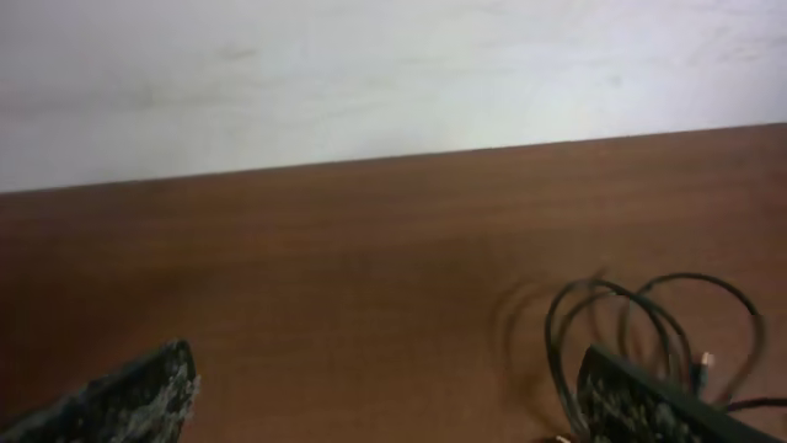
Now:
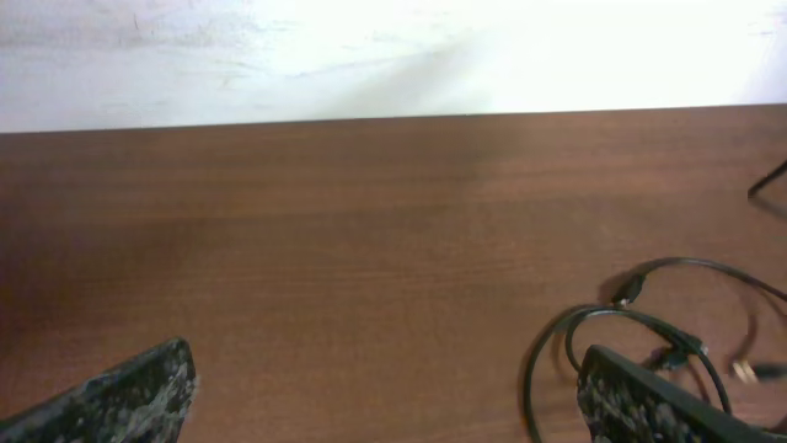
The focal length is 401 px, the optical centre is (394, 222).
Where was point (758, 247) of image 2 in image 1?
[767, 269]
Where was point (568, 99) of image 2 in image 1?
[564, 129]
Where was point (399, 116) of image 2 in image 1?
[398, 154]
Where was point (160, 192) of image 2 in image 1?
[172, 239]
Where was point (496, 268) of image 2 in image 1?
[498, 301]
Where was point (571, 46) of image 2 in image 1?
[560, 80]
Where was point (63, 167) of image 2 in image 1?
[83, 219]
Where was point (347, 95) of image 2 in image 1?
[347, 138]
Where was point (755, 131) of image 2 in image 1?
[756, 150]
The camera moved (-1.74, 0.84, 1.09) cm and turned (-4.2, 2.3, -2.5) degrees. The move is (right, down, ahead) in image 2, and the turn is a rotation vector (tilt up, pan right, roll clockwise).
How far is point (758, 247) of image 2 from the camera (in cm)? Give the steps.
In image 1: (767, 269)
Lens distortion: small
Corrected for the turn = (767, 269) rotated by (4.2, -2.3, 2.5) degrees = (734, 253)
Disparity in x = 734 - 758 = -24 px
Pixels from centre = 734 - 394 = 340 px
Depth = (focal length × move right - pixels from centre × move ahead) / disparity = (401 × (-1.74) - 340 × 1.09) / (-24) = (-697.74 - 370.6) / (-24) = -1068.34 / (-24) = 44.5 cm
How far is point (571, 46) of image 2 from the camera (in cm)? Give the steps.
In image 1: (560, 80)
Lens distortion: small
Corrected for the turn = (560, 80) rotated by (4.2, -2.3, 2.5) degrees = (553, 56)
Disparity in x = 553 - 571 = -18 px
Pixels from centre = 553 - 394 = 159 px
Depth = (focal length × move right - pixels from centre × move ahead) / disparity = (401 × (-1.74) - 159 × 1.09) / (-18) = (-697.74 - 173.31) / (-18) = -871.05 / (-18) = 48.4 cm
